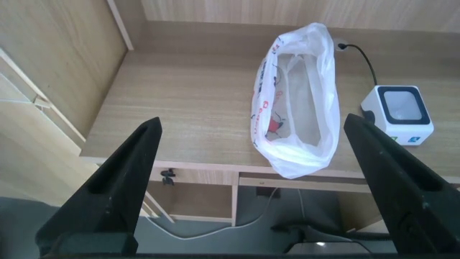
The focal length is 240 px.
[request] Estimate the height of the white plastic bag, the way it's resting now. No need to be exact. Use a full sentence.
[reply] The white plastic bag rises 94mm from the work surface.
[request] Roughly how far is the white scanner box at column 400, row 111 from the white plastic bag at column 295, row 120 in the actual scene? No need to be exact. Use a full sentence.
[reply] The white scanner box at column 400, row 111 and the white plastic bag at column 295, row 120 are 199mm apart.
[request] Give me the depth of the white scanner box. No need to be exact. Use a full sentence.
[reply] The white scanner box is at a depth of 462mm.
